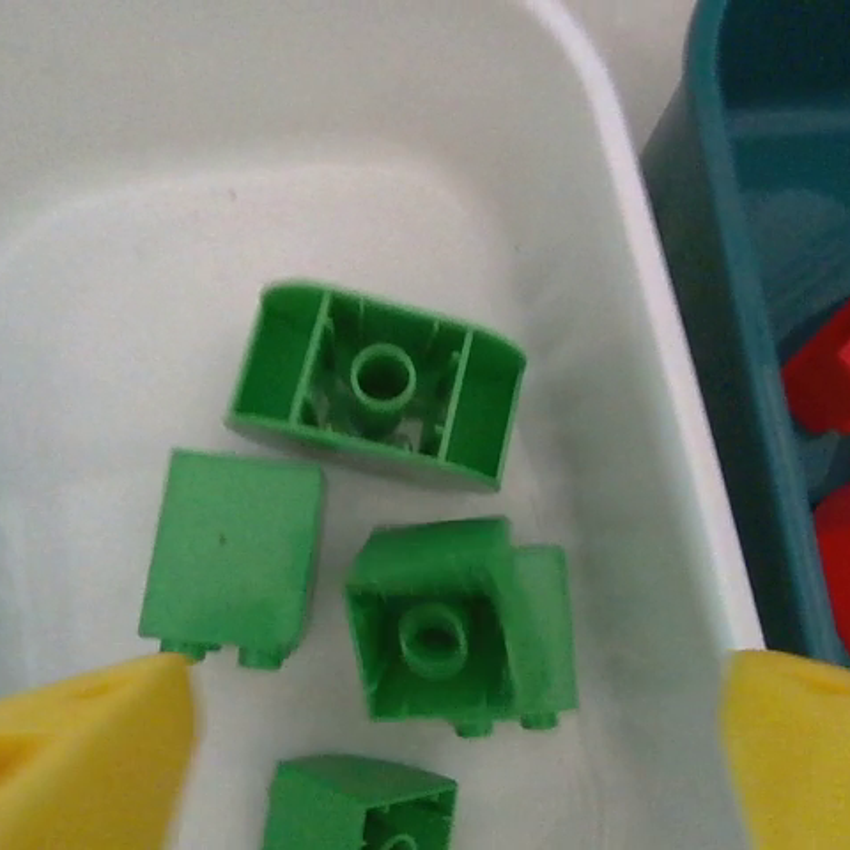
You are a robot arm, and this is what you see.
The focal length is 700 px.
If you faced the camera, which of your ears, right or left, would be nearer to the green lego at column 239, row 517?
Right

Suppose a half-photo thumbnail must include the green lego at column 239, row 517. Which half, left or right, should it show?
Left

